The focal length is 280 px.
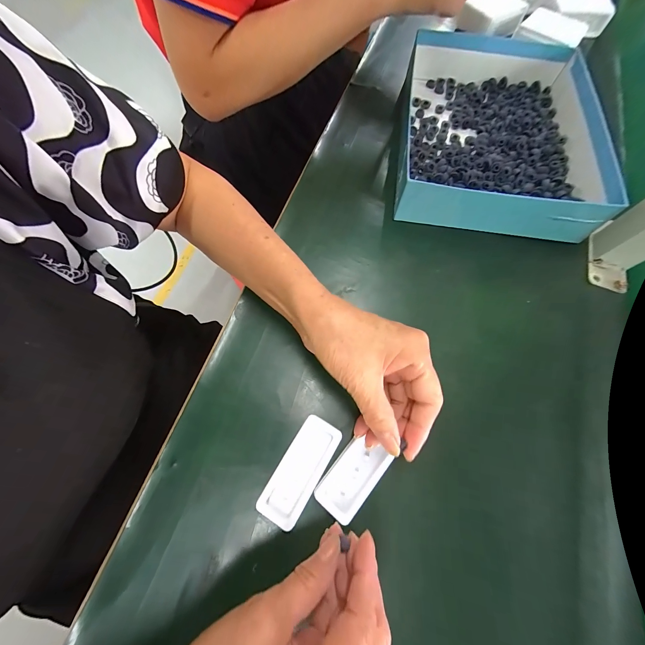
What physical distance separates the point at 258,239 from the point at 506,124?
0.392 metres

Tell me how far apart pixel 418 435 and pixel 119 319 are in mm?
230

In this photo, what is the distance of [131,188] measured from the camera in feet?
0.694

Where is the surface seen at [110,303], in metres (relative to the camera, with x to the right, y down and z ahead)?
(-0.146, -0.013, 0.196)

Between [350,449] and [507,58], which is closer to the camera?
[350,449]

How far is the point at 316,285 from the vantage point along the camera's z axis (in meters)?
0.225

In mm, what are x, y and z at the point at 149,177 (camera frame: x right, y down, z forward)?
(-130, -109, 214)

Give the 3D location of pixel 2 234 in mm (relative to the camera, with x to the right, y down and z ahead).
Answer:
(-157, -43, 139)

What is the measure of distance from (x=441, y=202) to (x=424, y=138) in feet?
0.477

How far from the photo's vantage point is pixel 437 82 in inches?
17.28

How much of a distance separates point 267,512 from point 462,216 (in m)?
0.353

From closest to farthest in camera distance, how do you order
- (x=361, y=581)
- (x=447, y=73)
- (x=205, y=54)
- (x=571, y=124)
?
(x=361, y=581)
(x=205, y=54)
(x=571, y=124)
(x=447, y=73)

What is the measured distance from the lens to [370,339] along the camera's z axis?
0.201m

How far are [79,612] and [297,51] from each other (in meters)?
0.534

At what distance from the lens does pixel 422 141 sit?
1.274 ft

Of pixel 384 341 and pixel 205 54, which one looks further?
pixel 205 54

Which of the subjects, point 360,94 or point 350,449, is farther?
point 360,94

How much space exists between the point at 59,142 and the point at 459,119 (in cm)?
45.6

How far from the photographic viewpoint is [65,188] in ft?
0.538

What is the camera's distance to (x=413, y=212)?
0.330 m

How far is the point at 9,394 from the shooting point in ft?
0.458

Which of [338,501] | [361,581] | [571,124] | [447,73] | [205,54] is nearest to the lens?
[361,581]

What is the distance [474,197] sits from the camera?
0.970 feet
